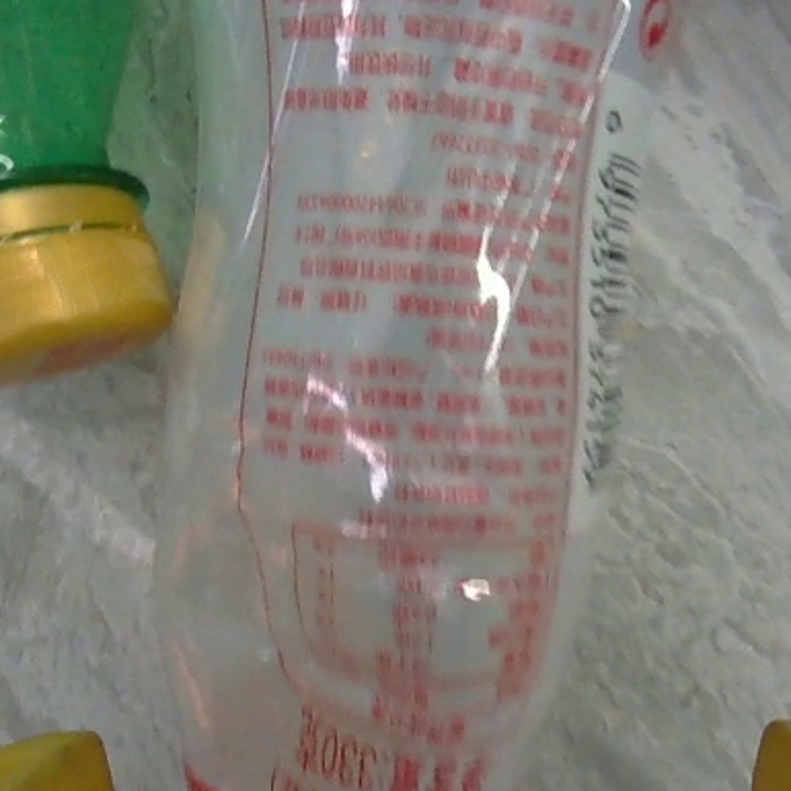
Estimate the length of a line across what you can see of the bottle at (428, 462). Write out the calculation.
True size ≈ 4.5 cm
Opposite edges: (166, 445), (603, 474)
Apparent size = √((603 − 166)² + (474 − 445)²) = 438 px
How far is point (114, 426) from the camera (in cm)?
13.4
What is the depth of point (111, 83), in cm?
10.2
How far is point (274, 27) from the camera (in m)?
0.068
